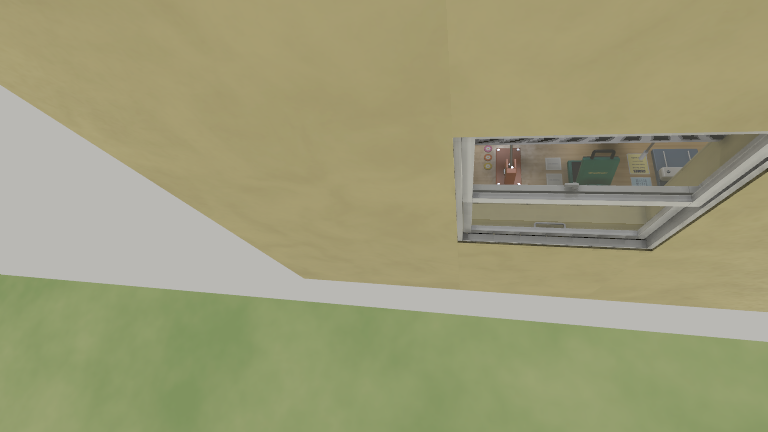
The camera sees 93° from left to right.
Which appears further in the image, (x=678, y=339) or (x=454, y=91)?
(x=678, y=339)

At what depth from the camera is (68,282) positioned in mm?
4726

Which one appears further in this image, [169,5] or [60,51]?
[60,51]

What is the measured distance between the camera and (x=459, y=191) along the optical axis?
4.658ft

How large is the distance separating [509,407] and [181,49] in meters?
3.513

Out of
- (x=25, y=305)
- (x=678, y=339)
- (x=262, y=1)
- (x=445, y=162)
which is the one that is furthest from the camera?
(x=25, y=305)

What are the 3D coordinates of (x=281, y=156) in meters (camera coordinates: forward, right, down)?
(1.313, -0.369, -0.214)

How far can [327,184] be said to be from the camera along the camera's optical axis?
1476mm

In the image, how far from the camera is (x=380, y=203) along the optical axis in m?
1.584

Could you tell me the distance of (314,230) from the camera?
2012 millimetres

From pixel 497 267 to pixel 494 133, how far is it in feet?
4.502

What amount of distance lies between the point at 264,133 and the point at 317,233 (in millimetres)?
939

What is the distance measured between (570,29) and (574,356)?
3312 mm

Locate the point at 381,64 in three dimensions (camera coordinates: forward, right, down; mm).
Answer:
(863, -6, -358)

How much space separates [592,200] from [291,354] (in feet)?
10.902

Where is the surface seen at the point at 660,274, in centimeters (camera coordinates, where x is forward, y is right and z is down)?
(201.1, 152.3, 32.2)

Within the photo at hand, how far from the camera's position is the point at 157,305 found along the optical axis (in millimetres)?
4329

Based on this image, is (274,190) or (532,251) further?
(532,251)

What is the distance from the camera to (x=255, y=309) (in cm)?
406.3

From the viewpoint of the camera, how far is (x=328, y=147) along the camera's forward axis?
1.222 metres

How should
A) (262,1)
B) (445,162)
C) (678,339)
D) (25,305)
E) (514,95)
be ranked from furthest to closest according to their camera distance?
(25,305) → (678,339) → (445,162) → (514,95) → (262,1)

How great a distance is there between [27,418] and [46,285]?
158.5 cm

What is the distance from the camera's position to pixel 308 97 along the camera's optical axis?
1.002 metres
